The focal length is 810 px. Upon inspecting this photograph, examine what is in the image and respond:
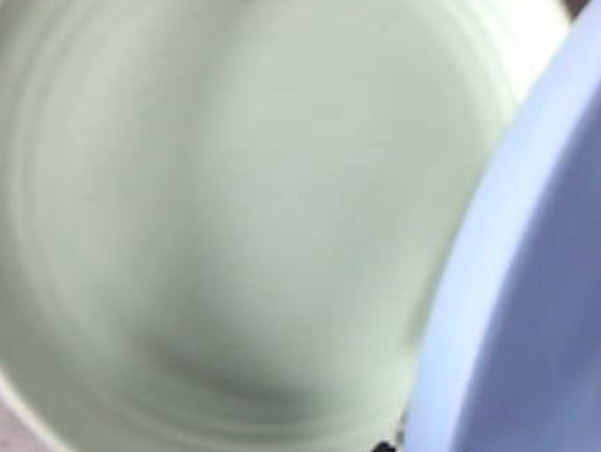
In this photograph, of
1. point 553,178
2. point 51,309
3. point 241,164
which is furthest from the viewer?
point 241,164

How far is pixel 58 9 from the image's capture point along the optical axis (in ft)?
0.73

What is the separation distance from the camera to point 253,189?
0.26m

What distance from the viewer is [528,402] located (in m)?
0.12

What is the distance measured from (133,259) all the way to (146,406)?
0.146 feet

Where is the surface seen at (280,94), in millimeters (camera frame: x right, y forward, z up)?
(-6, 260, 41)

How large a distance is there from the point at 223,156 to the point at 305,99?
3.2 cm

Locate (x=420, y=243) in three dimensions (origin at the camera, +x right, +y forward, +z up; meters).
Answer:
(0.042, 0.283, -0.006)

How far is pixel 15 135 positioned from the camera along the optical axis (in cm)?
22.4

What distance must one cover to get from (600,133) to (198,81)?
161 millimetres

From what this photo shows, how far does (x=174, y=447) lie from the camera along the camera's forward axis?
0.25 m

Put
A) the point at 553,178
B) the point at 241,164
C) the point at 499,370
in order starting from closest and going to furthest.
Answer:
the point at 553,178
the point at 499,370
the point at 241,164

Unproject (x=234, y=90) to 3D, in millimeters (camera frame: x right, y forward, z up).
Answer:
(-20, 255, 41)

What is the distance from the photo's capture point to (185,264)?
258mm

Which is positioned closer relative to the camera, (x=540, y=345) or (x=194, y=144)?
(x=540, y=345)

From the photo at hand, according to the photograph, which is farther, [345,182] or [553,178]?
[345,182]

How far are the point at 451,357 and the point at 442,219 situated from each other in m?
0.20

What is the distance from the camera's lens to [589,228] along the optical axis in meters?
0.12

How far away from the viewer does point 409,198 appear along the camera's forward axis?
0.912 ft

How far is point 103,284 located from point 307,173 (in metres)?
0.07

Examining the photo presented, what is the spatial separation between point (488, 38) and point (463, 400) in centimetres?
19.8

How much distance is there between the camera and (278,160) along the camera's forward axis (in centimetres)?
26.4

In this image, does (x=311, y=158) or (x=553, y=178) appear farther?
(x=311, y=158)
